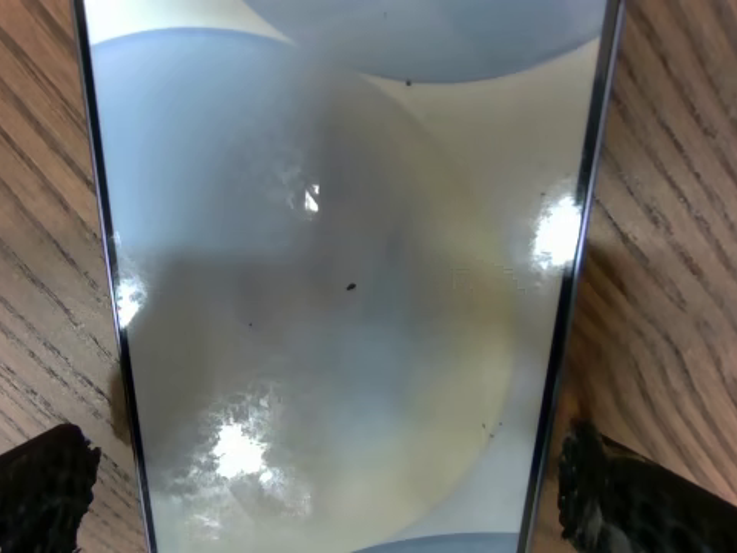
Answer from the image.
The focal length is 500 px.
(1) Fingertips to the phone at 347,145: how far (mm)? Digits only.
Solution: 57
